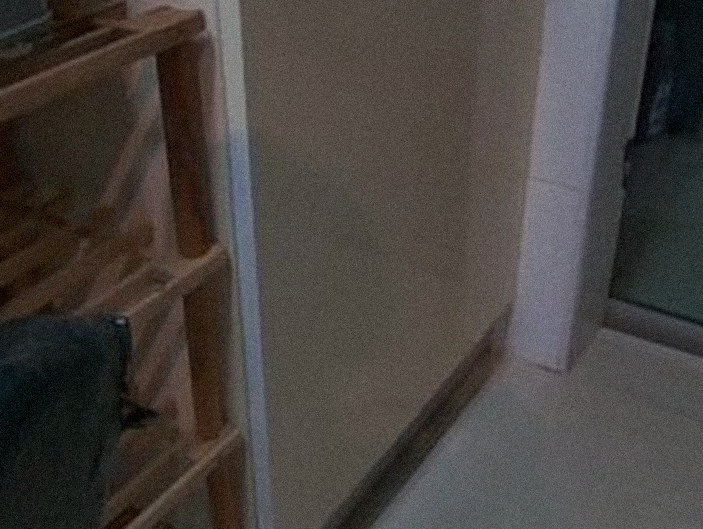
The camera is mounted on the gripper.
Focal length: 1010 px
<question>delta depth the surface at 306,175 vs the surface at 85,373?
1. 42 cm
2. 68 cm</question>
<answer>2. 68 cm</answer>
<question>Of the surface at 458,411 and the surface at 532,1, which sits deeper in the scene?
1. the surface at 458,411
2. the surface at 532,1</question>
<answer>1. the surface at 458,411</answer>
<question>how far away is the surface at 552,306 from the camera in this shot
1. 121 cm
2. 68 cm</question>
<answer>1. 121 cm</answer>
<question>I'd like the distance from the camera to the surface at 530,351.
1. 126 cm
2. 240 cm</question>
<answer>1. 126 cm</answer>
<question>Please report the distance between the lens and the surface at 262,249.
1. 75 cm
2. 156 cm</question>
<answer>1. 75 cm</answer>
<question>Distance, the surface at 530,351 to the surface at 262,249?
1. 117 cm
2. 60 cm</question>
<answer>2. 60 cm</answer>
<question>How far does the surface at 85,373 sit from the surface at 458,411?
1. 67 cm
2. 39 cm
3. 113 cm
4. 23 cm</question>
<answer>3. 113 cm</answer>
